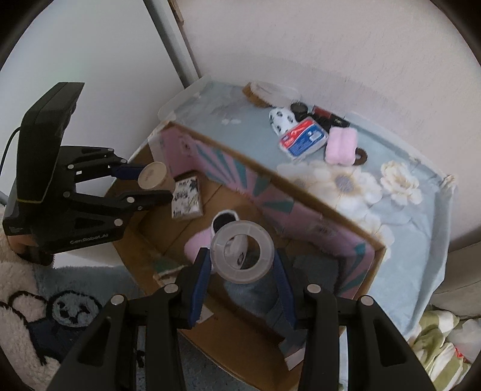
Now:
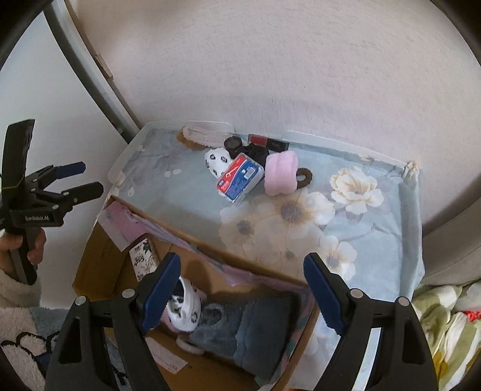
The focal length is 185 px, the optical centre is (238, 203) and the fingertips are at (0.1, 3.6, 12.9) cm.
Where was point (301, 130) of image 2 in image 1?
[364, 115]
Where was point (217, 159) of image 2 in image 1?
[284, 117]
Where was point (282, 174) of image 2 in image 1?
[344, 146]
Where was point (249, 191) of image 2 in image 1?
[309, 154]
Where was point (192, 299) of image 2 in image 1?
[243, 240]
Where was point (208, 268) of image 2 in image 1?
[257, 215]
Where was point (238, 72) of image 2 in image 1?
[321, 47]
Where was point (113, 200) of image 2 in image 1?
[171, 126]
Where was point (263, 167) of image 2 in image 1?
[327, 135]
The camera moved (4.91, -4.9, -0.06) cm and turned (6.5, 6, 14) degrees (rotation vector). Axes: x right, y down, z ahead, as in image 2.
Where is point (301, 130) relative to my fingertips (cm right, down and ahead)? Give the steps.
In image 1: (364, 115)
Lens distortion: too large to triangulate
Estimated depth ≈ 29.7 cm
Right of the camera ≈ 11.2 cm
Down from the camera ≈ -12.9 cm
From the fingertips = (right, down, depth) - fingertips = (11.2, -12.9, 29.7) - (0.1, 3.6, 12.9) = (11.1, -16.5, 16.8) cm
Is that point where the fingertips would close? no
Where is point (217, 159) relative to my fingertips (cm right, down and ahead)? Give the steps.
In image 1: (284, 117)
Lens distortion: too large to triangulate
Estimated depth ≈ 30.6 cm
Right of the camera = (x - centre x) × depth / focal length = (217 - 238) × 30.6 / 185 = -3.5 cm
Down from the camera = (y - centre y) × depth / focal length = (159 - 203) × 30.6 / 185 = -7.3 cm
From the fingertips = (right, down, depth) - fingertips = (-3.5, -7.3, 30.6) - (0.1, 3.6, 12.9) = (-3.6, -10.9, 17.7) cm
Is that point where the fingertips would close? no
